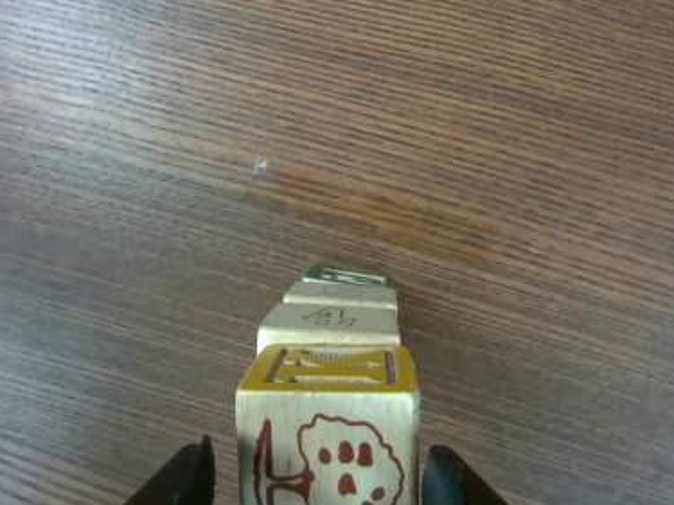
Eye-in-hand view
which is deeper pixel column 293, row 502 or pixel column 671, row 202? Comparing how far pixel column 293, row 502 and pixel column 671, row 202 are from the camera, the farther is pixel column 671, row 202.
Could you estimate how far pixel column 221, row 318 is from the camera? From the viewpoint of this photo, pixel column 221, row 318 is 21.7 centimeters away.
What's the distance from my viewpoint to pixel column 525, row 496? Pixel column 525, row 496 sits 21.7 centimeters from the camera.
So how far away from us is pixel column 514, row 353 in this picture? As far as I can tell, pixel column 514, row 353 is 21.2 centimeters from the camera.
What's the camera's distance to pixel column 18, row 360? From where the picture was taken, pixel column 18, row 360 is about 22.4 centimeters away.
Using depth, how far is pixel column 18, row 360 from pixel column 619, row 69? As the crow flies, pixel column 18, row 360 to pixel column 619, row 69 is 24.6 centimeters.
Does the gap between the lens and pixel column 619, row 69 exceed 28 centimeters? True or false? False
